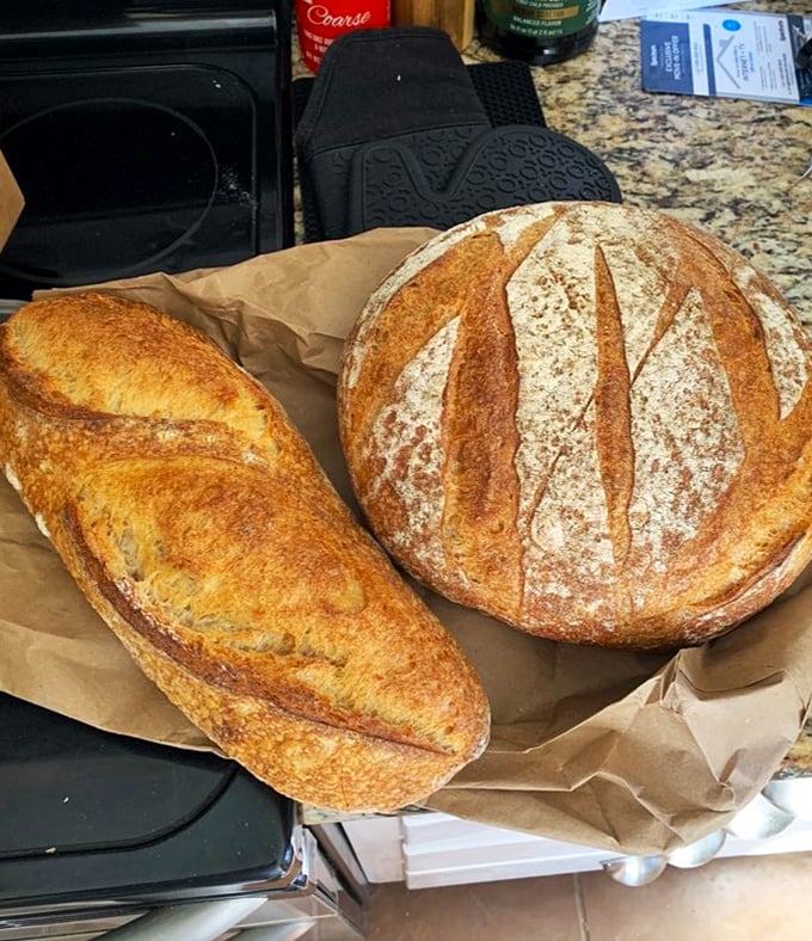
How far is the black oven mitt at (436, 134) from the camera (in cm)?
90.8
